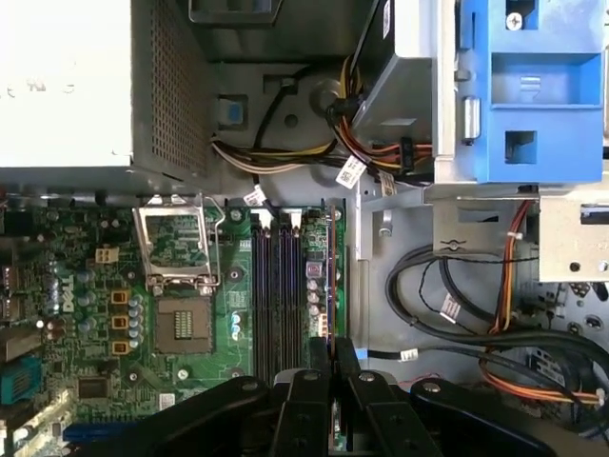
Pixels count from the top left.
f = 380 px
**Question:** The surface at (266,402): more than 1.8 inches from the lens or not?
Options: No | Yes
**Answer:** Yes

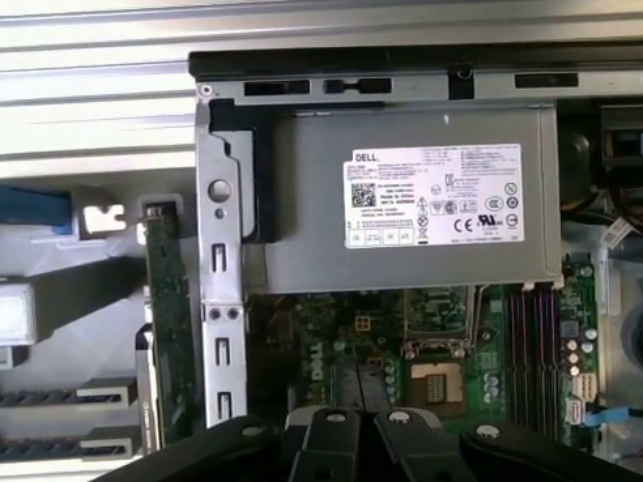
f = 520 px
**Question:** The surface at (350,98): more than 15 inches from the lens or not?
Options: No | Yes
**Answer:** No

